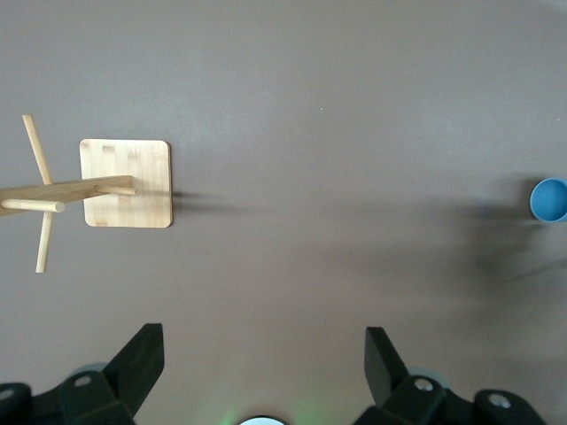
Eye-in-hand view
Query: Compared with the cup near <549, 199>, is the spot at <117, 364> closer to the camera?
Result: Yes.
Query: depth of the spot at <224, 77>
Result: ~0.604 meters.
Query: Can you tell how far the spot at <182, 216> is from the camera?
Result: ~0.645 meters.
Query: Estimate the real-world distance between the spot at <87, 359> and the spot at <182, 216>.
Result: ~0.363 meters.
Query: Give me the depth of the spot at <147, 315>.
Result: ~0.678 meters.
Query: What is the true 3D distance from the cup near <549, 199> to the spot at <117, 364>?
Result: ~0.752 meters.
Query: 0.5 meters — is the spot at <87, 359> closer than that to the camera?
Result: No.
